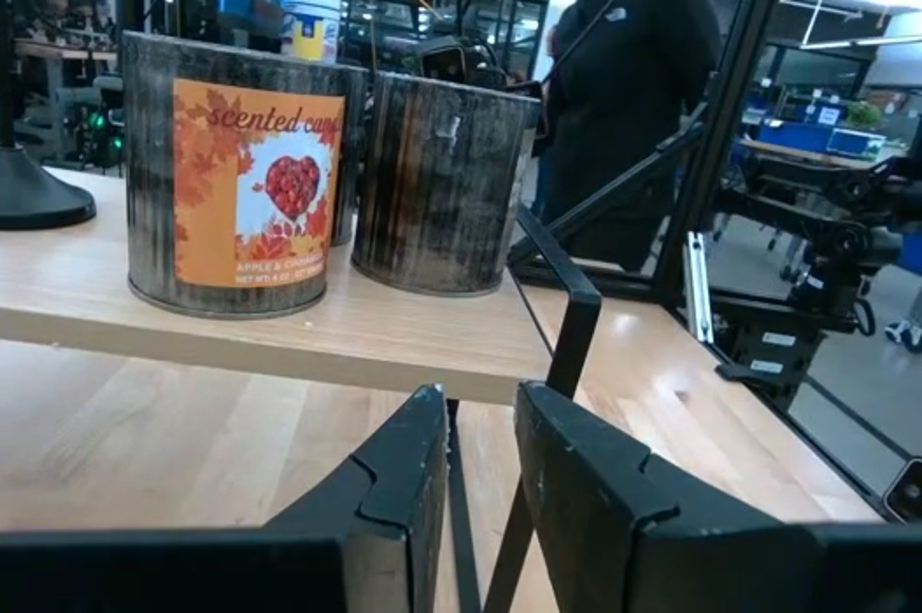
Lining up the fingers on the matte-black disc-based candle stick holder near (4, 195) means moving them 19.7 centimetres to the left and 1.5 centimetres up.
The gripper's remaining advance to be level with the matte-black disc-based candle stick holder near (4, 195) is 15.4 centimetres.
